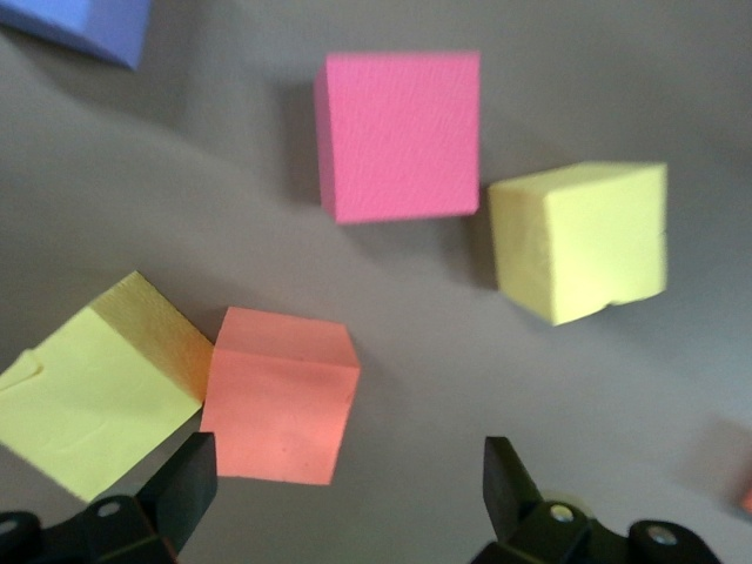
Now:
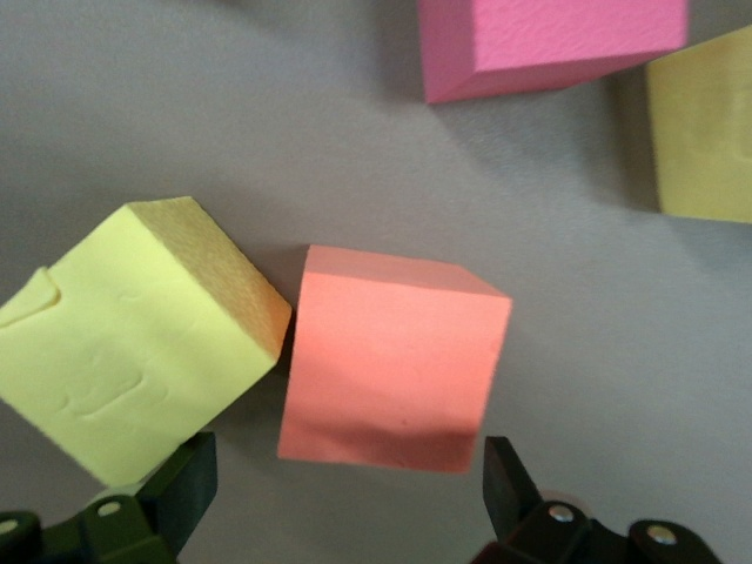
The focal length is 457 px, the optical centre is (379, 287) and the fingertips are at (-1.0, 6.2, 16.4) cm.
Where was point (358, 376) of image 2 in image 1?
[251, 417]
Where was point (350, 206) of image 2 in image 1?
[262, 278]
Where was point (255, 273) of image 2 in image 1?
[189, 328]
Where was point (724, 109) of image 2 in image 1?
[523, 235]
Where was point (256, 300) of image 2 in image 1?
[189, 354]
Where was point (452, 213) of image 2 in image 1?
[340, 286]
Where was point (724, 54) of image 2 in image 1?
[522, 199]
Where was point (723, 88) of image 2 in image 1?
[522, 221]
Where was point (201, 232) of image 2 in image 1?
[145, 305]
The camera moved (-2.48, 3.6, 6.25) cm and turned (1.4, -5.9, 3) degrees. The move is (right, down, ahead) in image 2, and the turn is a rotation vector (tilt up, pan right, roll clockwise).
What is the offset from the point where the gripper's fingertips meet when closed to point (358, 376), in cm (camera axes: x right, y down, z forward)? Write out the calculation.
Same point in image 1: (251, 417)
Lens distortion: small
Without the rotation = (251, 417) rotated by (-1.4, 5.9, -3) degrees = (307, 431)
Shift in y = 431 - 376 = 55 px
Pixels from centre = 431 - 287 = 144 px
Depth = (focal length · move down - pixels from centre · move ahead) / shift = (457 · 3.6 - 144 · 6.25) / 55 = (1645.2 - 900) / 55 = 745.2 / 55 = 13.5 cm
Right of the camera = (x - centre x) · depth / focal length = (358 - 379) · 13.5 / 457 = -0.6 cm
Down from the camera = (y - centre y) · depth / focal length = (376 - 287) · 13.5 / 457 = 2.6 cm
Offset = (right, down, depth) - fingertips = (-0.6, 2.6, 13.5) - (-1.0, 6.2, 16.4) = (0.4, -3.6, -2.9) cm
Would the fingertips close on that exact spot? no
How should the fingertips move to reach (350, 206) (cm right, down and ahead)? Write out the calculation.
Same point in image 1: (262, 278)
Lens distortion: small
Without the rotation = (262, 278) rotated by (-1.4, 5.9, -3) degrees = (311, 294)
Shift in y = 294 - 206 = 88 px
Pixels from centre = 294 - 287 = 7 px
Depth = (focal length · move down - pixels from centre · move ahead) / shift = (457 · 3.6 - 7 · 6.25) / 88 = (1645.2 - 43.75) / 88 = 1601.45 / 88 = 18.2 cm
Right of the camera = (x - centre x) · depth / focal length = (350 - 379) · 18.2 / 457 = -1.2 cm
Down from the camera = (y - centre y) · depth / focal length = (206 - 287) · 18.2 / 457 = -3.2 cm
Offset = (right, down, depth) - fingertips = (-1.2, -3.2, 18.2) - (-1.0, 6.2, 16.4) = (-0.2, -9.4, 1.8) cm
Would the fingertips close on that exact spot? no
